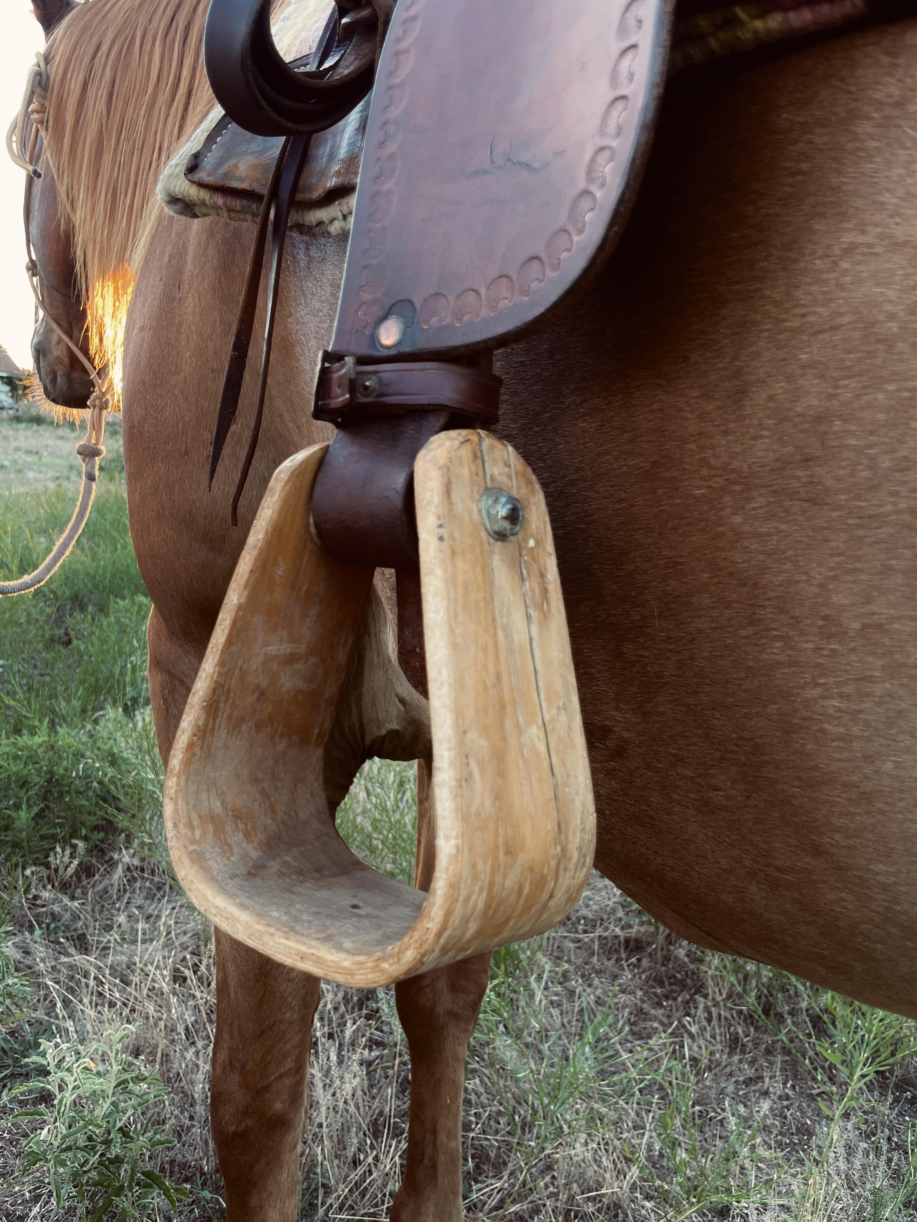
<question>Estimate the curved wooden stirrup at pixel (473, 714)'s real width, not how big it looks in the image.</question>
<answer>Roughly 13.5cm</answer>
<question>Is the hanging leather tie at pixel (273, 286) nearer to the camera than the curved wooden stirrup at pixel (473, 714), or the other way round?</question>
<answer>The curved wooden stirrup</answer>
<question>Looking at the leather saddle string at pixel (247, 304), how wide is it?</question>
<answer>Roughly 1.3cm</answer>
